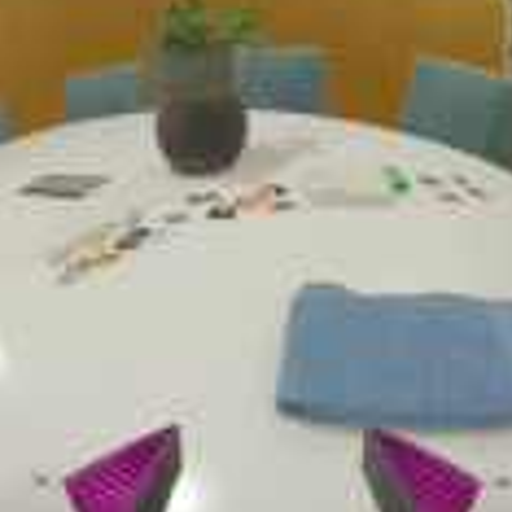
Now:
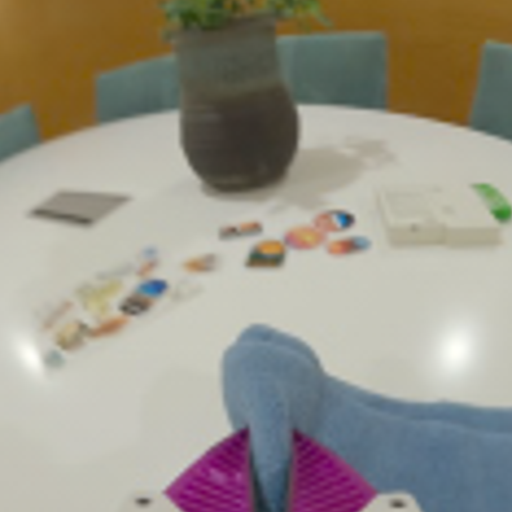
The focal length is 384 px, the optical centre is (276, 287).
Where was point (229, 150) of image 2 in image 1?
[195, 140]
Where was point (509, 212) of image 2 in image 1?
[407, 185]
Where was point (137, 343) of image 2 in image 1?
[132, 265]
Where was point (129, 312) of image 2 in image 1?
[123, 248]
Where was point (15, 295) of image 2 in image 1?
[21, 247]
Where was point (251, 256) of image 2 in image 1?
[211, 212]
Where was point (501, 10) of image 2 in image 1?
[443, 25]
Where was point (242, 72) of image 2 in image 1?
[208, 81]
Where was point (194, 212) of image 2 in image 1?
[165, 187]
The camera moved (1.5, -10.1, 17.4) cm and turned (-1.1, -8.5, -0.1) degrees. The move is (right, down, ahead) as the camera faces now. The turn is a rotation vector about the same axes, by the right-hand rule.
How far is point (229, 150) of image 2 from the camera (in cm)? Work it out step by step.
In image 1: (195, 140)
Lens distortion: too large to triangulate
Estimated depth ≈ 54.7 cm
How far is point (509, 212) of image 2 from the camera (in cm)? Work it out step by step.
In image 1: (407, 185)
Lens distortion: too large to triangulate
Estimated depth ≈ 46.2 cm
